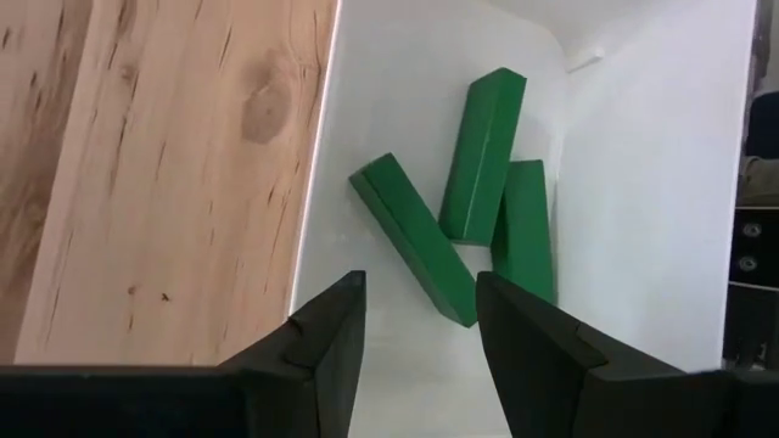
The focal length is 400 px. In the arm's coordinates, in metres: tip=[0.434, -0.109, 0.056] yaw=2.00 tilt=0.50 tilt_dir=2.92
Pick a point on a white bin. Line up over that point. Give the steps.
White bin: pixel (631, 121)
Spot straight below the gripper: (368, 273)
Gap right in the image: about 0.106 m
Gap up in the image: about 0.065 m
Image right, in the arm's axes = (cos(yaw), sin(yaw)) = (cos(2.00), sin(2.00)) = (-0.416, 0.909)
Image up, in the arm's axes = (-sin(yaw), cos(yaw)) = (-0.909, -0.416)
Move = gap right * image right + gap up * image up = 0.106 * (-0.416, 0.909) + 0.065 * (-0.909, -0.416) = (-0.103, 0.069) m
New position = tip + move = (0.434, -0.109) + (-0.103, 0.069) = (0.331, -0.040) m
Length of the move = sqrt((-0.103)^2 + 0.069^2) = 0.124 m
Lined up before moving (within 0.02 m)? 0.124 >= 0.02, so no
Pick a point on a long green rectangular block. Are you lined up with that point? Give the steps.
Long green rectangular block: pixel (520, 242)
Spot straight below the gripper: (368, 273)
Gap right in the image: about 0.065 m
Gap up in the image: about 0.013 m
Image right, in the arm's axes = (cos(yaw), sin(yaw)) = (cos(2.00), sin(2.00)) = (-0.416, 0.909)
Image up, in the arm's axes = (-sin(yaw), cos(yaw)) = (-0.909, -0.416)
Move = gap right * image right + gap up * image up = 0.065 * (-0.416, 0.909) + 0.013 * (-0.909, -0.416) = (-0.039, 0.054) m
New position = tip + move = (0.434, -0.109) + (-0.039, 0.054) = (0.395, -0.055) m
Length of the move = sqrt((-0.039)^2 + 0.054^2) = 0.067 m
Lined up (within 0.02 m)? 0.067 >= 0.02, so no
